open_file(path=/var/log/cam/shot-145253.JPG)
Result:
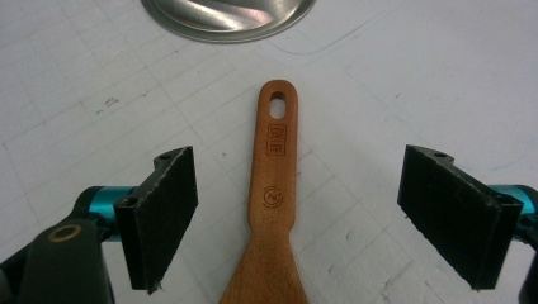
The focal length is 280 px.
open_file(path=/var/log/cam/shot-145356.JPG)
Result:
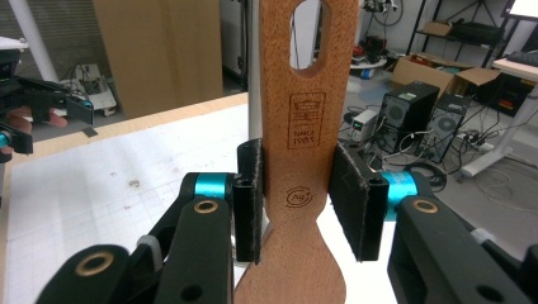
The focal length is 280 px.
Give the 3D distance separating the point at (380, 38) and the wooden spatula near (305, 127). My estimate is 346cm.
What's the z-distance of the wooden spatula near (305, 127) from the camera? Around 8cm.
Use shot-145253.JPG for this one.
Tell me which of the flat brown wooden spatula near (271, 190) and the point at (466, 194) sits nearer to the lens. I'd say the point at (466, 194).
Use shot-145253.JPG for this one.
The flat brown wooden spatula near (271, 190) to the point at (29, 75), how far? ~18cm
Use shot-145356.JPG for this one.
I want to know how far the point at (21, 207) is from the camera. Somewhere near 42cm.
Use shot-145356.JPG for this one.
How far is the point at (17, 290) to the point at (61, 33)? Close to 247cm.
